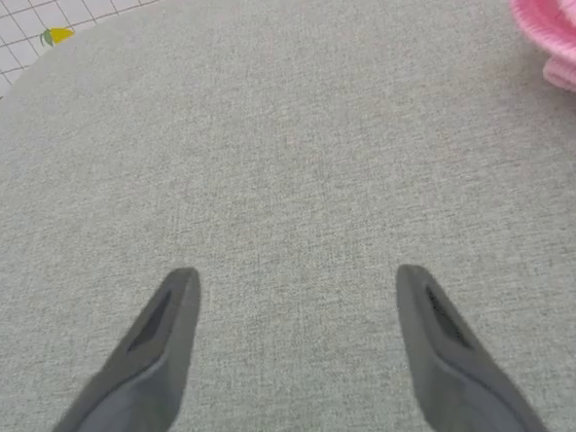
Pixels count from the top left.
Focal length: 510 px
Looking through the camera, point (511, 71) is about 22.3 centimeters away.
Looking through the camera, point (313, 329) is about 17.4 centimeters away.
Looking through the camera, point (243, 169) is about 23.5 centimeters away.
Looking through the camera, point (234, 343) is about 18.1 centimeters away.
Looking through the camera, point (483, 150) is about 19.9 centimeters away.
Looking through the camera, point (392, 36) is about 26.8 centimeters away.
